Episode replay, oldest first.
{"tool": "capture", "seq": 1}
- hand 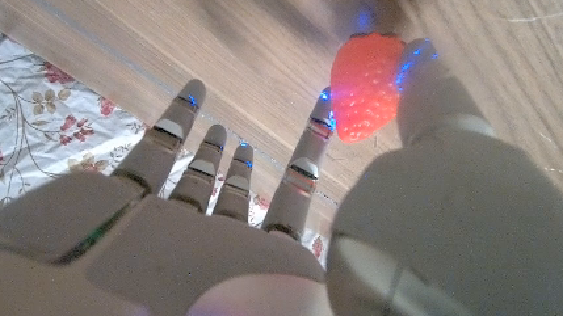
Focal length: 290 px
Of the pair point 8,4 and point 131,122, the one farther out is point 131,122.
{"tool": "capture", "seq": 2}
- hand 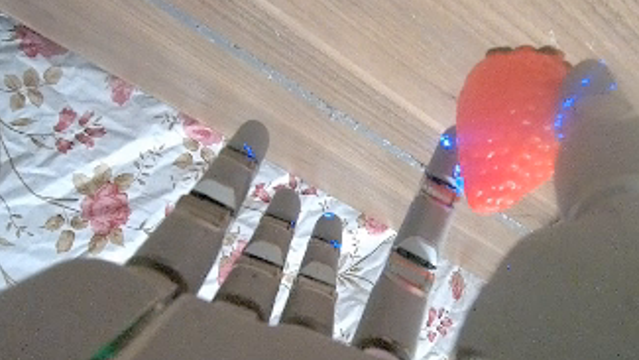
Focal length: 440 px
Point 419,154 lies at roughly 394 millimeters from the camera.
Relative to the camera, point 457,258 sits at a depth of 675 millimeters.
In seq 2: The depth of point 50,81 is 565 millimeters.
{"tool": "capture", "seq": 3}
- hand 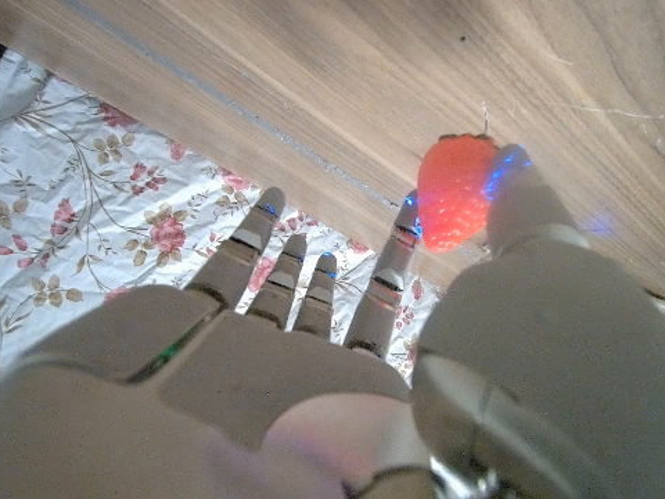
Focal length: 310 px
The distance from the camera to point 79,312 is 507 millimeters.
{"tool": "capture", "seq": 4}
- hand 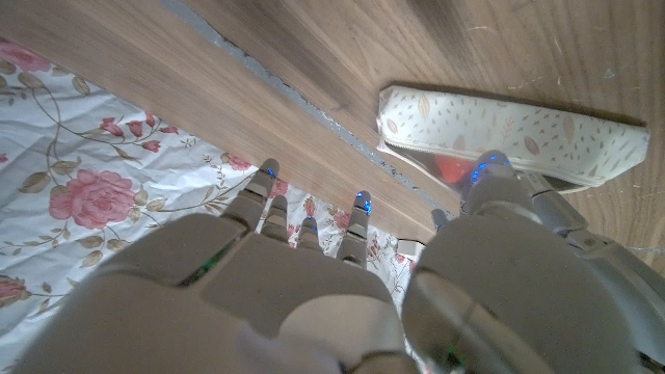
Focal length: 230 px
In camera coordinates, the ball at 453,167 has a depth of 208 millimeters.
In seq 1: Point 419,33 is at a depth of 150 millimeters.
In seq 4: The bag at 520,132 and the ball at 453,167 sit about 53 millimeters from each other.
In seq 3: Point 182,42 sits 281 millimeters from the camera.
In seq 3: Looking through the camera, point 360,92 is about 242 millimeters away.
